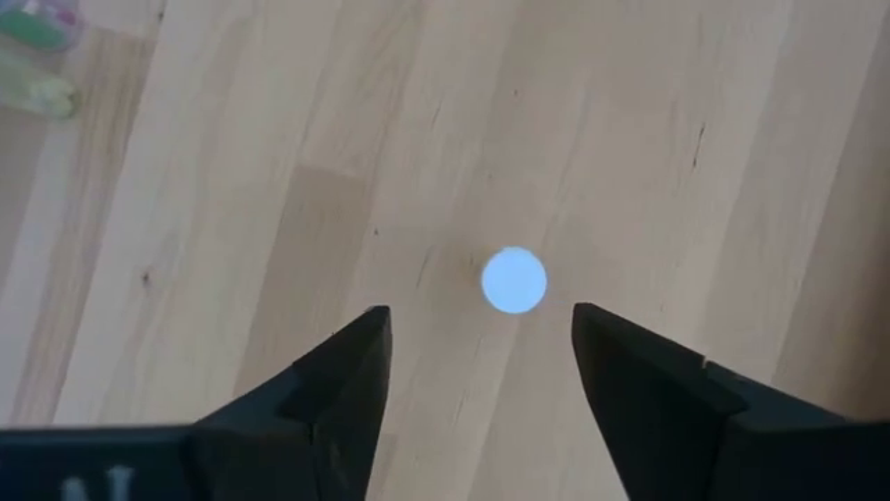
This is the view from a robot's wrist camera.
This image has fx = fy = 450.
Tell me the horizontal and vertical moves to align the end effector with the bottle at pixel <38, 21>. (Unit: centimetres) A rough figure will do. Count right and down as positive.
[-22, -8]

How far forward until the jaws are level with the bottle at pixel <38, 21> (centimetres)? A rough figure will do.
16

